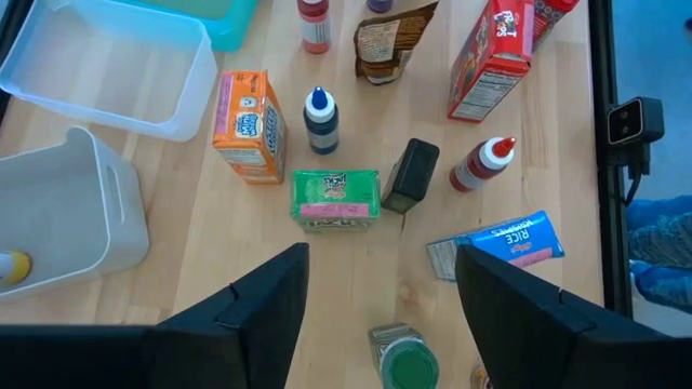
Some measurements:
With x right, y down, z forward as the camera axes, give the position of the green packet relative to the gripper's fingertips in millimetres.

(-21, -21, 166)

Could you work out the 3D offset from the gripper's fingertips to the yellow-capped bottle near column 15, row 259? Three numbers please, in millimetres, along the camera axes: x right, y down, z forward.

(-350, 44, 244)

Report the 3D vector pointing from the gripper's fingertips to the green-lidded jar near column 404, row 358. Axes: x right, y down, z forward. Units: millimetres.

(33, 104, 158)

